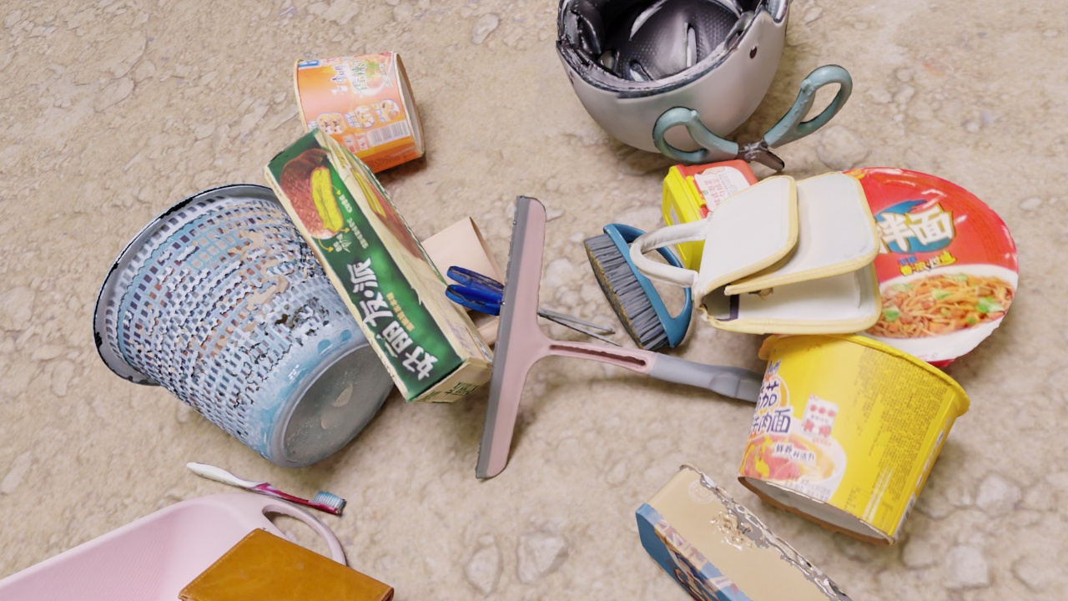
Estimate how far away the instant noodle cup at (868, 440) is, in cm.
53.6
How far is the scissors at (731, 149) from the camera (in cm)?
67.4
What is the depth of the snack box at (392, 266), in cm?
65.3
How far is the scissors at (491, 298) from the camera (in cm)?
66.4
